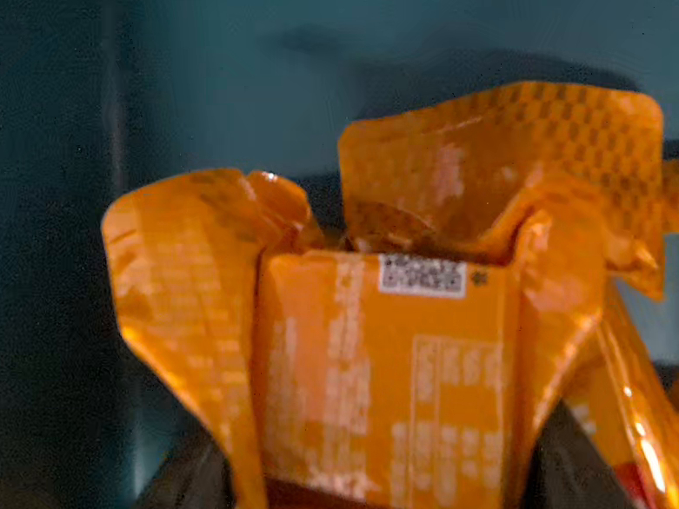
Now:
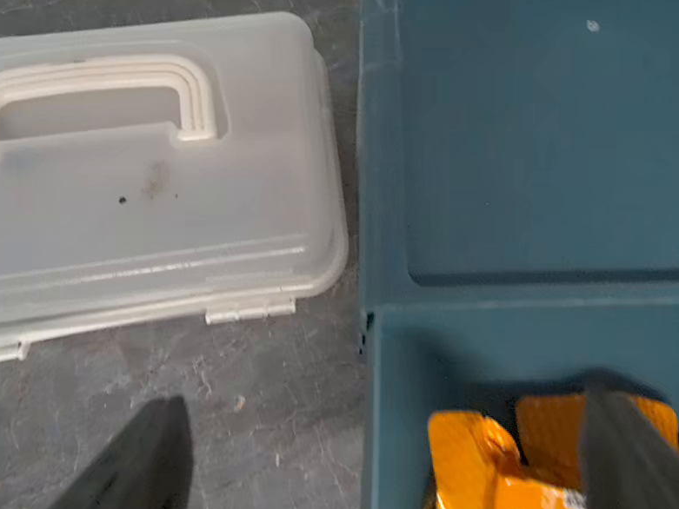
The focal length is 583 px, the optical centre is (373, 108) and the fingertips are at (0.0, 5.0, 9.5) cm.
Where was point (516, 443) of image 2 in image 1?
[317, 202]
